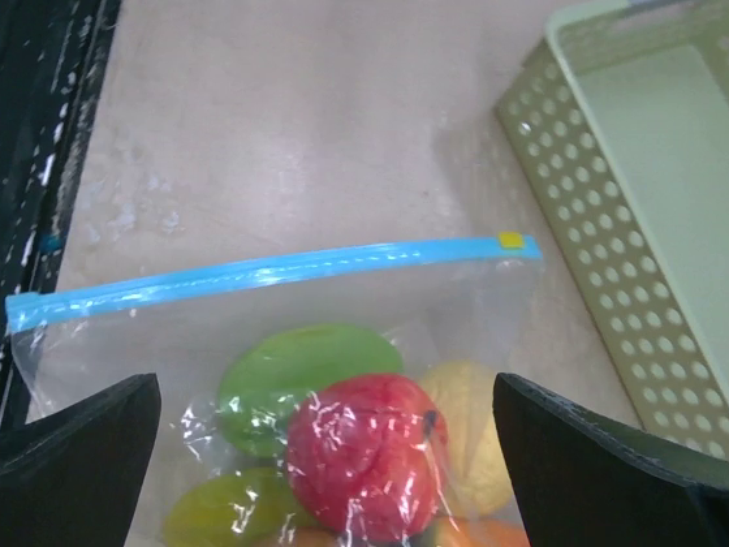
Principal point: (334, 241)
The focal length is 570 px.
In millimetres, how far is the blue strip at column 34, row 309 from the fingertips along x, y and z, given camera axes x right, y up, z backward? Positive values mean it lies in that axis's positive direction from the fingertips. -124, 7, -91
